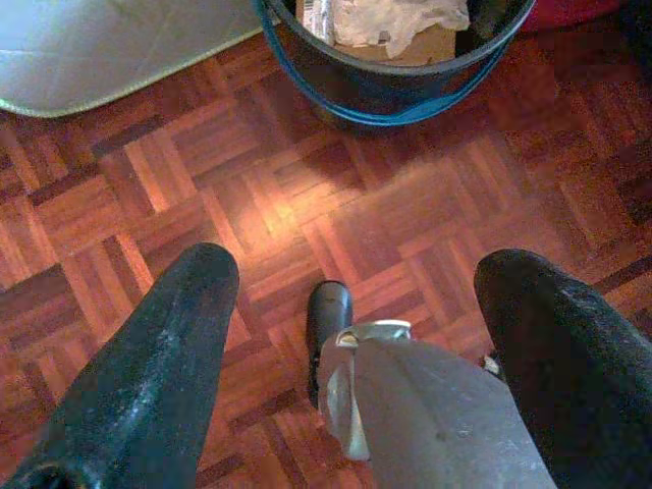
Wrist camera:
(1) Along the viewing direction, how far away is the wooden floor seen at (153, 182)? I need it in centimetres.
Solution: roughly 66.4cm
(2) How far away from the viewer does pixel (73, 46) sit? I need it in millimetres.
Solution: roughly 512mm
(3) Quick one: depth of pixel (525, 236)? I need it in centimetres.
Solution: roughly 65.4cm
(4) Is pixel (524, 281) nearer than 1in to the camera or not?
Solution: no
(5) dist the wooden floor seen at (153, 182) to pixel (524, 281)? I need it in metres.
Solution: roughly 0.672m
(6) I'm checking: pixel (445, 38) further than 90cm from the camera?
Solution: no
